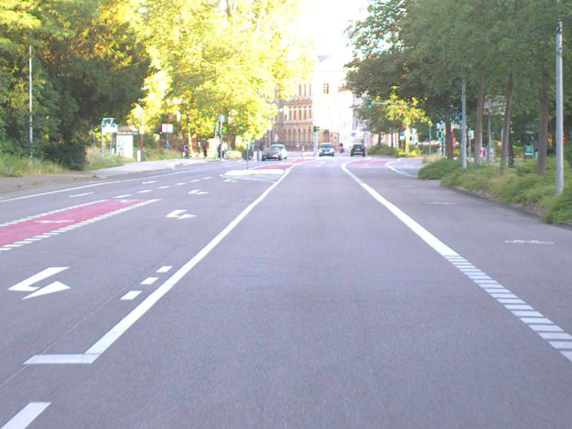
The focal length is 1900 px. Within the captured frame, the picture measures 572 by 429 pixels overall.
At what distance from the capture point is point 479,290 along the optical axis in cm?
1985

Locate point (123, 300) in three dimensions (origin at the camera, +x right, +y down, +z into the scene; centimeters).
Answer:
(-155, 81, 1822)

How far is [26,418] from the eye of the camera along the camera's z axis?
10473 millimetres

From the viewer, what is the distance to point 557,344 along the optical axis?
1453 cm

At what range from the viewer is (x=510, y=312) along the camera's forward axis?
17.4 metres

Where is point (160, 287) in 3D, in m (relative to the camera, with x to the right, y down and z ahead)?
(-1.30, 0.75, 19.76)

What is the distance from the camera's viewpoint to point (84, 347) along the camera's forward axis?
14.0 metres

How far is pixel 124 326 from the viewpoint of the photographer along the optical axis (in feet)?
51.2

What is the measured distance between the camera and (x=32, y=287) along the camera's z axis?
20.1 metres

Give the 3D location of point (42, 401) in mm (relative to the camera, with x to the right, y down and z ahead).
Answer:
(-1423, 1085, 11185)

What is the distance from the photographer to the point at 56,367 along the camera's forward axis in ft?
42.0

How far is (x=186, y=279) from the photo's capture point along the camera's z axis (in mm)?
20610
